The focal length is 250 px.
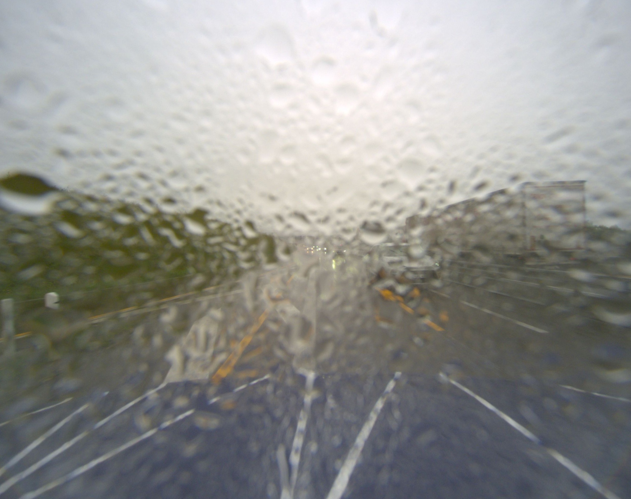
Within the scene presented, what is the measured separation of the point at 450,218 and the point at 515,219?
540 cm

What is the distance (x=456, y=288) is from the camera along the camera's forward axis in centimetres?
899

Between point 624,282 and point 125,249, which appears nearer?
point 624,282

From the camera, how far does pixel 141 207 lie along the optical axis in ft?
85.3

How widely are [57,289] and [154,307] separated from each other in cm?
660

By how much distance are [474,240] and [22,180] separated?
29.2 meters

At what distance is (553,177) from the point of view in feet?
29.9

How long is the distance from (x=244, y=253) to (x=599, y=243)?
3276 centimetres

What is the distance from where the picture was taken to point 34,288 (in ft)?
37.0

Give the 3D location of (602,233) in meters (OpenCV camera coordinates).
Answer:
(10.30, -0.57, 9.03)

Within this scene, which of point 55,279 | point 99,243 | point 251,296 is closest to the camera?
point 251,296

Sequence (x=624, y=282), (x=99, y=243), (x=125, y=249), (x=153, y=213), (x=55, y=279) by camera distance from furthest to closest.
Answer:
(x=153, y=213) → (x=125, y=249) → (x=99, y=243) → (x=55, y=279) → (x=624, y=282)

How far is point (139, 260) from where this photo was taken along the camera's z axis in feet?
58.0

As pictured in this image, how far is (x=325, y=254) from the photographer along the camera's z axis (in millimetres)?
44417

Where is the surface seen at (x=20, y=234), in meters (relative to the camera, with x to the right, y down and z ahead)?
(-16.26, -0.80, 13.65)

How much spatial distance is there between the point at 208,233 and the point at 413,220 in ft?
82.4

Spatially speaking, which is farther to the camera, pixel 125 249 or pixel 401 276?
pixel 125 249

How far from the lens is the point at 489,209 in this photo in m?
12.7

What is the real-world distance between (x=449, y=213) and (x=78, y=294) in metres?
20.2

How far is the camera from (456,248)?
51.5ft

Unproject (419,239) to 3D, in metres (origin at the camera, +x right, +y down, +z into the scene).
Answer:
(8.83, -0.82, 21.38)

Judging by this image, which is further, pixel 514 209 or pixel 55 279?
pixel 55 279

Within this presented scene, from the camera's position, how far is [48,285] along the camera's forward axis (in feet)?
39.2
